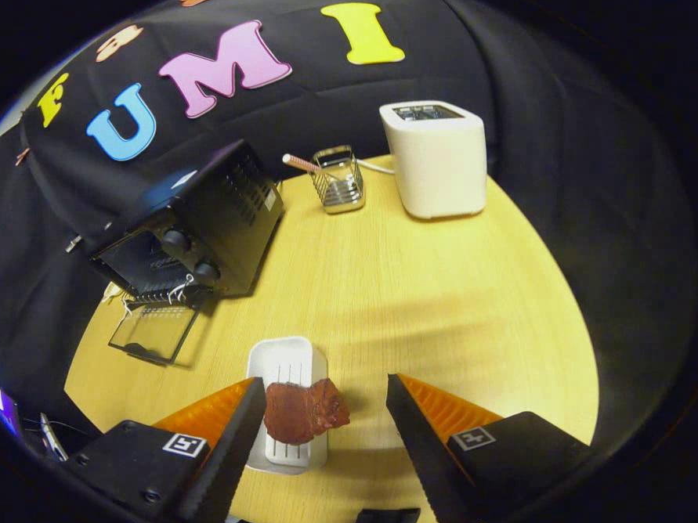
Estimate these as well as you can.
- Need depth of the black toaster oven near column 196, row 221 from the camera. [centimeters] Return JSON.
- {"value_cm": 26.9}
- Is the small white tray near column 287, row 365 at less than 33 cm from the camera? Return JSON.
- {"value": true}
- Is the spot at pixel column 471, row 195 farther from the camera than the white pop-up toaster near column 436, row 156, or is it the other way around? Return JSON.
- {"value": "spot at pixel column 471, row 195"}
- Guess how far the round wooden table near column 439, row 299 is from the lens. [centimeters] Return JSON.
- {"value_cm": 27.7}
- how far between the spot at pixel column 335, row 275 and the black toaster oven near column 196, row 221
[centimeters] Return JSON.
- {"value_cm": 20.2}
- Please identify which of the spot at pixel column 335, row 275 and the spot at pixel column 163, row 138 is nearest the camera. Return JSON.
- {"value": "spot at pixel column 335, row 275"}
